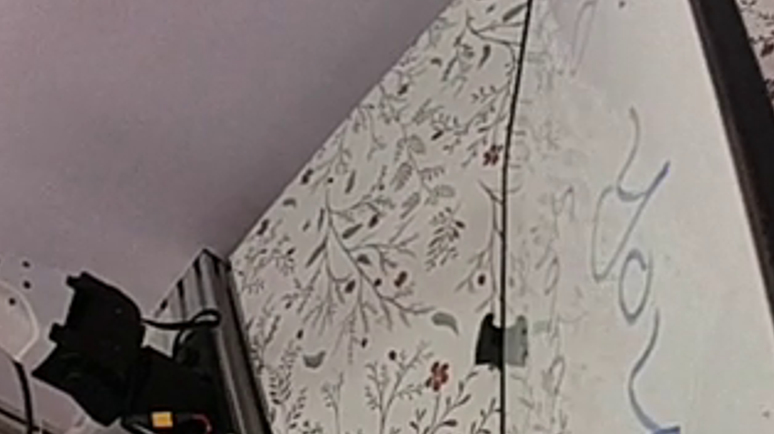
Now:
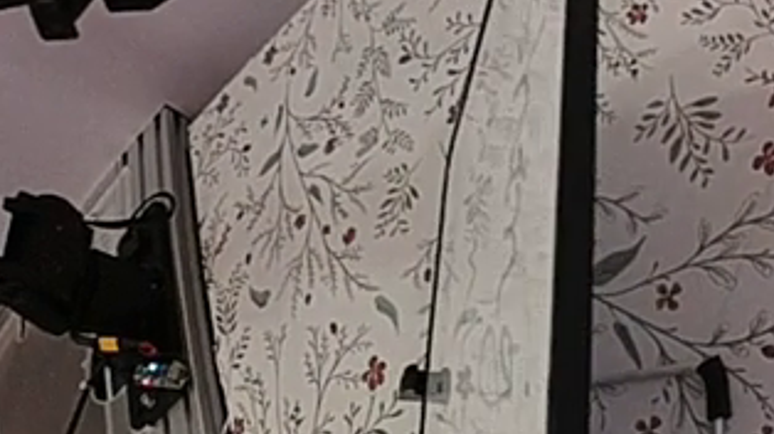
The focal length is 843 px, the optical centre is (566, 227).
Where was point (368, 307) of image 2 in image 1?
[426, 325]
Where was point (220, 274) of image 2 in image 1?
[271, 358]
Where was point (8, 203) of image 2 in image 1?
[71, 281]
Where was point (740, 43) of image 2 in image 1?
hidden
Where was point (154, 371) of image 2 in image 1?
out of view
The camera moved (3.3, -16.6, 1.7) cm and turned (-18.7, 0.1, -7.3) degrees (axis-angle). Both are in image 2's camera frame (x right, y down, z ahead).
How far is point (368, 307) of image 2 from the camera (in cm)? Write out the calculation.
Match in image 1: (426, 325)
Lens distortion: small
Without the rotation = (426, 325) rotated by (18.7, -0.1, 7.3) degrees = (428, 28)
Parallax in y = 28 − 307 = -279 px
Pixels from centre = 28 − 227 = -199 px
Depth = (focal length × move down − pixels from centre × move ahead) / parallax = (843 × (-16.6) − (-199) × 1.7) / (-279) = (-13993.8 − (-338.3)) / (-279) = -13655.5 / (-279) = 48.9 cm
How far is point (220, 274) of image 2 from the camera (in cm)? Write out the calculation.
Match in image 1: (271, 358)
Lens distortion: too large to triangulate
Depth ≈ 58.9 cm
